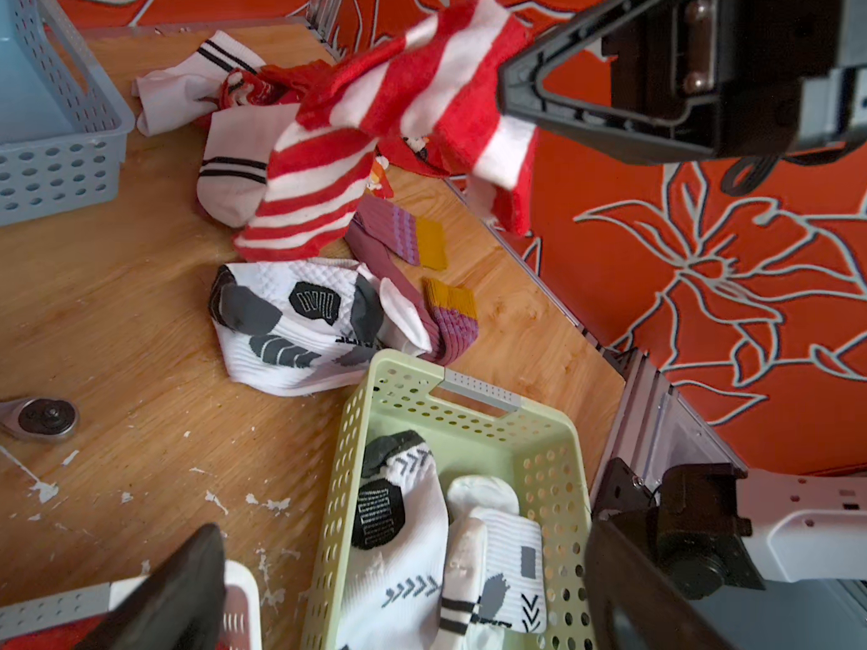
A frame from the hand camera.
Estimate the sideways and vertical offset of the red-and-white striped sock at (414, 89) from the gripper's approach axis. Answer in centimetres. 0.5 centimetres right; 8.4 centimetres up.
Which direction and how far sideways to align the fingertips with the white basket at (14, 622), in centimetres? 16.0 centimetres left.
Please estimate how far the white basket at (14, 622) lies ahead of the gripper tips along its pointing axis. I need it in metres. 0.037 metres.
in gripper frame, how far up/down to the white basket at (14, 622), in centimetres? 9.9 centimetres down.
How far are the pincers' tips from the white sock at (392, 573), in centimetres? 20.3 centimetres.
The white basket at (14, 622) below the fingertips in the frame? Yes.
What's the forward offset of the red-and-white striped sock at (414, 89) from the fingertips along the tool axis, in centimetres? 11.4 centimetres.
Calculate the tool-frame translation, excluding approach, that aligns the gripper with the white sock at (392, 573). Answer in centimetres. 0.6 centimetres left; 17.4 centimetres down.
